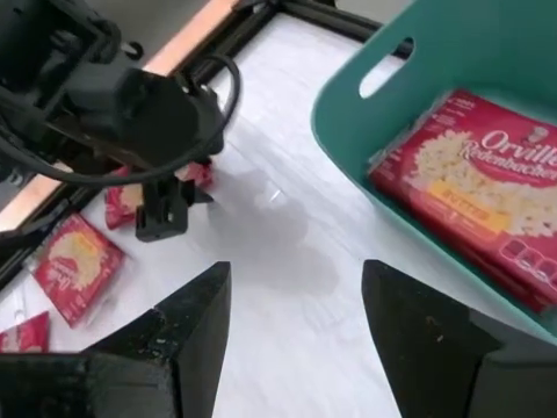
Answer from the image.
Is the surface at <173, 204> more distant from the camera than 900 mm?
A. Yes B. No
B
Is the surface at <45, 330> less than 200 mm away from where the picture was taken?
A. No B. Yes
A
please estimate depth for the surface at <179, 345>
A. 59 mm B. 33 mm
A
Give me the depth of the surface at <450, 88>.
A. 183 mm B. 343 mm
B
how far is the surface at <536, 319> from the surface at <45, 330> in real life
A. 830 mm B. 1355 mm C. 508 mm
C
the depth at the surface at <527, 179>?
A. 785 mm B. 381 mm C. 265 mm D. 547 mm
C
